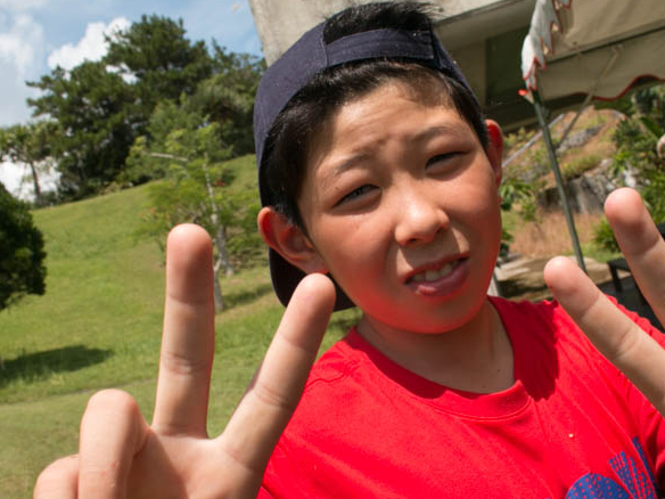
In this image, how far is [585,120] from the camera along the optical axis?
813 inches

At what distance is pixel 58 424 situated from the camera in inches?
289

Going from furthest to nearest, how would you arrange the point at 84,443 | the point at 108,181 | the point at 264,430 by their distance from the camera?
the point at 108,181 → the point at 264,430 → the point at 84,443

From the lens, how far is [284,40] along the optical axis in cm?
562

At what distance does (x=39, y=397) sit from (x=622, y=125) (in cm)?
1217

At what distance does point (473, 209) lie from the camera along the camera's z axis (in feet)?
3.40

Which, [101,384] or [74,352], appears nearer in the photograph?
[101,384]

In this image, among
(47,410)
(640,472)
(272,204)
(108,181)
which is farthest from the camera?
(108,181)

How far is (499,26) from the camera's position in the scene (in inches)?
227

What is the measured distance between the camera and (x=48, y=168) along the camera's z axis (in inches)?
1731

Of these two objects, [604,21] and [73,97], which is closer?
[604,21]

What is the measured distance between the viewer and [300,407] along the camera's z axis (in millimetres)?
1071

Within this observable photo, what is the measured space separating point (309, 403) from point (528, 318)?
454 millimetres

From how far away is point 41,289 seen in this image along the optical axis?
1317cm

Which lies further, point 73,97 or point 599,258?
point 73,97

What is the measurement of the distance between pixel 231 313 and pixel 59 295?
640 centimetres

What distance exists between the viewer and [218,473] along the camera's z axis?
2.64 ft

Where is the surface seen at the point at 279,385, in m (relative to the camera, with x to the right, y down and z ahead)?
(-0.07, 0.17, 0.82)

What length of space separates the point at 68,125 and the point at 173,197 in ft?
97.5

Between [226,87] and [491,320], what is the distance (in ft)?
143

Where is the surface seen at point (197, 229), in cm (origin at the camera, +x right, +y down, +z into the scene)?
(-16, -2, 80)

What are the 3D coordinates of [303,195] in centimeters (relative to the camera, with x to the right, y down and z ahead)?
(-5, -9, 117)

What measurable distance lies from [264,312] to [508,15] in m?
9.60
